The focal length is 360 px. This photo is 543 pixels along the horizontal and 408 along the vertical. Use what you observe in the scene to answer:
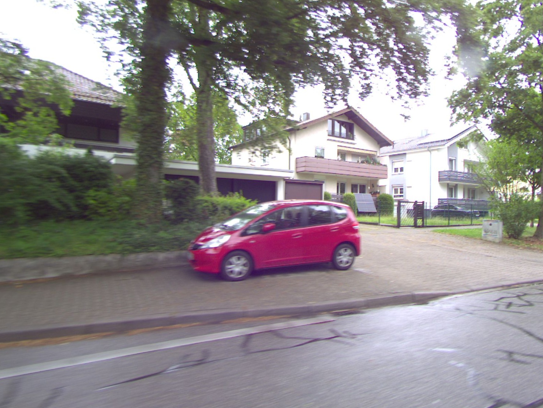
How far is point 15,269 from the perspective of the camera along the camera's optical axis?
24.1ft

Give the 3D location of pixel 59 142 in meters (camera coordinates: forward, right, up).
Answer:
(19.56, -10.75, 3.01)

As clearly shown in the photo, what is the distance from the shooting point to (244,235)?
23.4 feet

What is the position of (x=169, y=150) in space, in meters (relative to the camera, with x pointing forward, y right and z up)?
(12.86, -3.50, 1.79)

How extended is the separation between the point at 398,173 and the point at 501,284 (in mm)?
34596

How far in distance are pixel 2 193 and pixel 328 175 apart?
87.4ft

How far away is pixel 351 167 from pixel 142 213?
25127 mm

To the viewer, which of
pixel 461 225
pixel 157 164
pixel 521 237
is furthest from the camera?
pixel 461 225

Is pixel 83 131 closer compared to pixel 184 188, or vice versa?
pixel 184 188

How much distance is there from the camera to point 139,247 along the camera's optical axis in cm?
829

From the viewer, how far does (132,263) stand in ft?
27.1

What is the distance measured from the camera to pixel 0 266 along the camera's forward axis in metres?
7.21

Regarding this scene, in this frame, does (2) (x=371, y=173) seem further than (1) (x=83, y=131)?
Yes

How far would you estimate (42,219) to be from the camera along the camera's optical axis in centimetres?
946

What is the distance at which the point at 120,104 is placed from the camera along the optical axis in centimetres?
1054

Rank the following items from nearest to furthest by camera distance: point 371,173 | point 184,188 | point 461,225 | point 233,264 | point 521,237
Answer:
point 233,264, point 184,188, point 521,237, point 461,225, point 371,173

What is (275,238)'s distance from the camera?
290 inches

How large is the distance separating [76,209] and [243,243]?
5.29 metres

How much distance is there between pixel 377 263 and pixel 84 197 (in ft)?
24.2

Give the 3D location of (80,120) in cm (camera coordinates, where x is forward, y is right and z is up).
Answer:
(2154, -1074, 454)

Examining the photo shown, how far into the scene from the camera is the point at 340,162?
31136mm

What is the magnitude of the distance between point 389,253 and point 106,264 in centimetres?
719
